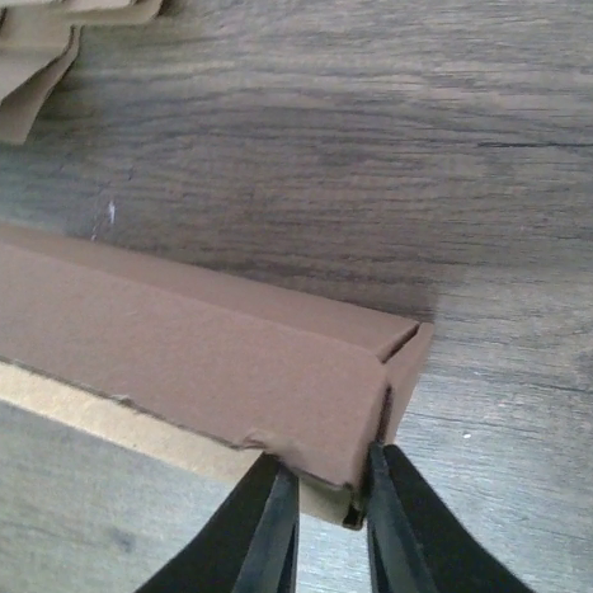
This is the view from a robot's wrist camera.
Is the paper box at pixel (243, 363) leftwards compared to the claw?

yes

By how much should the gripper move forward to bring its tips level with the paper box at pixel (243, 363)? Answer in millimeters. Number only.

31

